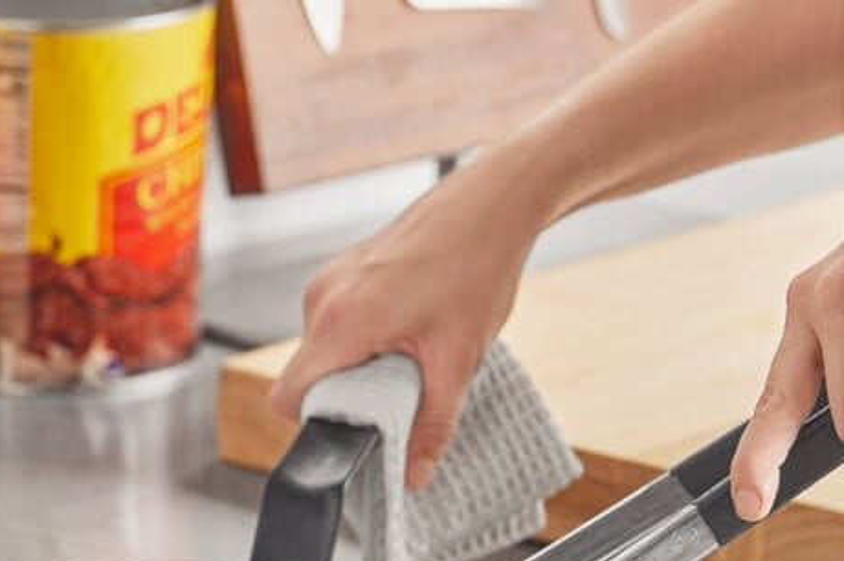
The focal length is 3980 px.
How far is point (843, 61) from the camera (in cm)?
186.3
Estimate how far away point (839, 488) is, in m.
1.889
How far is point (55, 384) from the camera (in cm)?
220.9
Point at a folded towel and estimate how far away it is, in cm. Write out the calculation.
Pixel: (466, 473)
Edge pixels: (301, 415), (580, 470)
Size in pixels = √((580 − 301)² + (470 − 415)²) = 284 px
Real size ≈ 13.3 cm
Distance = focal length × real size / size in pixels = 3980 × 13.3 / 284 = 186.4 cm
